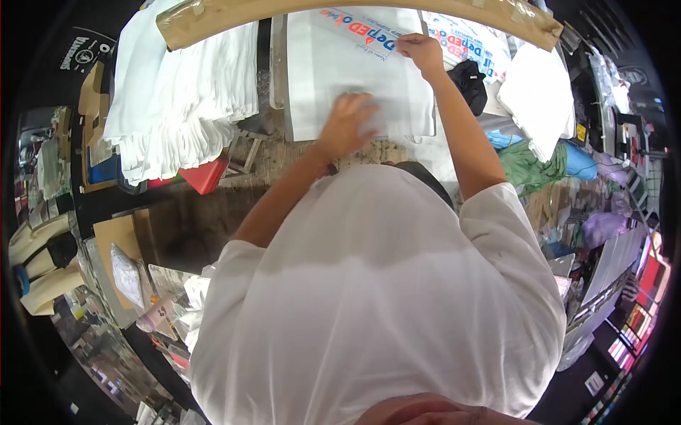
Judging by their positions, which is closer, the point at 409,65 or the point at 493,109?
the point at 409,65

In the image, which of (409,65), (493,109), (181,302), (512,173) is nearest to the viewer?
(409,65)

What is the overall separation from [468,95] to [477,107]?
53 millimetres

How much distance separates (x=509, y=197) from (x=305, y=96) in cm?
46.8

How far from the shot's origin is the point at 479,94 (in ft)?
1.716

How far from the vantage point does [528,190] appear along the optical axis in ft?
4.062

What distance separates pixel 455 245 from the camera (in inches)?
8.65

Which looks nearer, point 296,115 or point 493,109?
point 296,115

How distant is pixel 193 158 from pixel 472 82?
0.840 metres

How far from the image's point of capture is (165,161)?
1.333 feet

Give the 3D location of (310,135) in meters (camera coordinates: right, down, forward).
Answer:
(-0.075, -0.175, 0.505)

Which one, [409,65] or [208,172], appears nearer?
[409,65]

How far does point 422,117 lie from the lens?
0.468m

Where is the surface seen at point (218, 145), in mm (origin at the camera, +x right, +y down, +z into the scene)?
(-373, -189, 573)

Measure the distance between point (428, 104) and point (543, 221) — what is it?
1.893m

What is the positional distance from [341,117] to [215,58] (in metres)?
0.373

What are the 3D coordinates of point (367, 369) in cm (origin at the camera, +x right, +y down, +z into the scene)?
(2.0, 12.6, 13.6)

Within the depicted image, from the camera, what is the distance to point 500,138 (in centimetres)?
107.2

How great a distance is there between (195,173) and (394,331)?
40.07 inches

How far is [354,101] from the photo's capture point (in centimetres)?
39.6

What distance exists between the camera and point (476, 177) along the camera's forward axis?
29.5 centimetres

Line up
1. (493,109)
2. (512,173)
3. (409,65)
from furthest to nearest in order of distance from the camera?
1. (512,173)
2. (493,109)
3. (409,65)

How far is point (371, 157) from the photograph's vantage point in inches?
51.61
